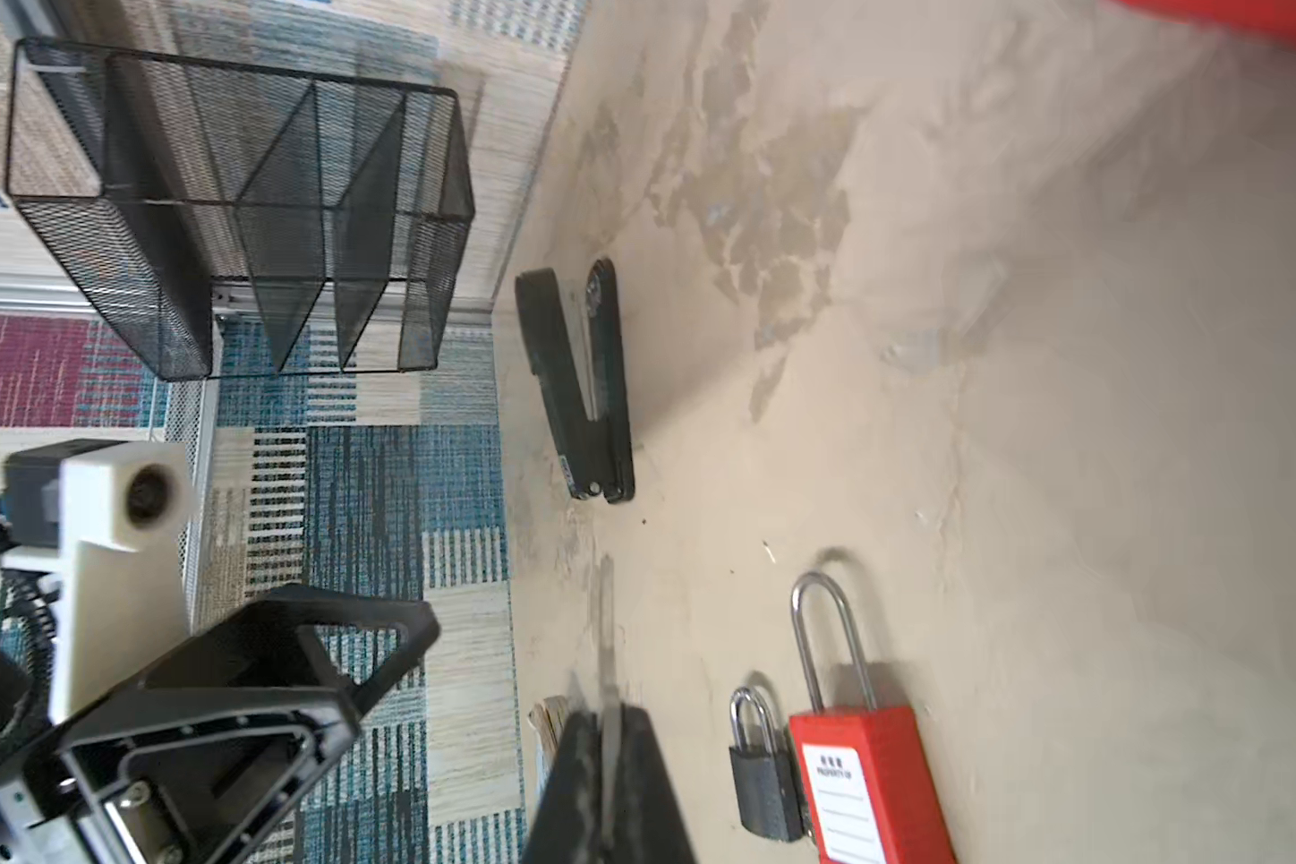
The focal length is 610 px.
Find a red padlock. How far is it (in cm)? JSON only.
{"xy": [886, 852], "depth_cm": 17.0}
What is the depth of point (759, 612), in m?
0.260
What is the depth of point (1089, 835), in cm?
13.9
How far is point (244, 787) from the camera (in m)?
0.198
